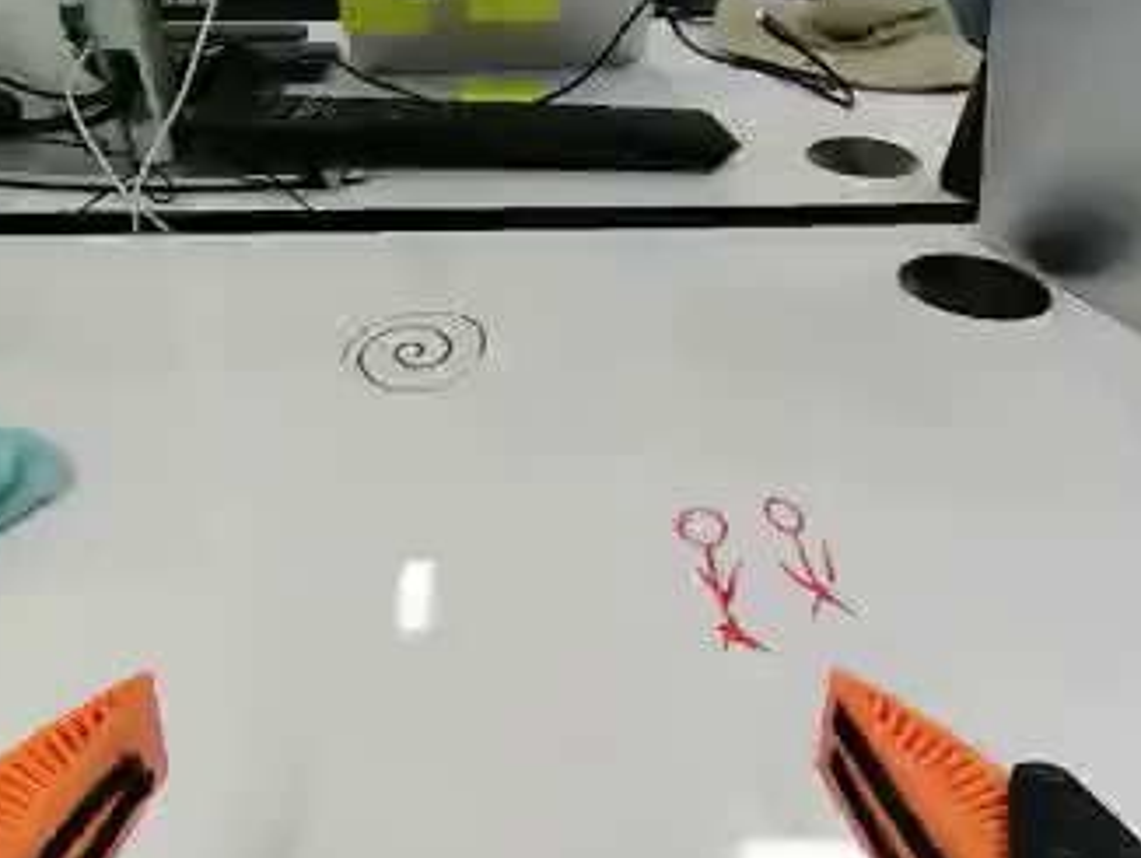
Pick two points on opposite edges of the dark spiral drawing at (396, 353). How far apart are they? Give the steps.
Real size ≈ 8.0 cm
Opposite edges: (341, 358), (484, 347)
Apparent size = √((484 - 341)² + (358 - 347)²) = 143 px
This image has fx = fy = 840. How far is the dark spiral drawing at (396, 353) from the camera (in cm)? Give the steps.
Distance from the camera = focal length × real size / apparent size = 840 × 8.0 / 143 = 47.0 cm
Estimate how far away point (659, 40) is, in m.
0.976
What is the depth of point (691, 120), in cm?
68.7
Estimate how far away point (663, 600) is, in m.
0.319
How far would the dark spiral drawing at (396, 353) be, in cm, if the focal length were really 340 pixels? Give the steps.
Distance from the camera = focal length × real size / apparent size = 340 × 8.0 / 143 = 19.0 cm
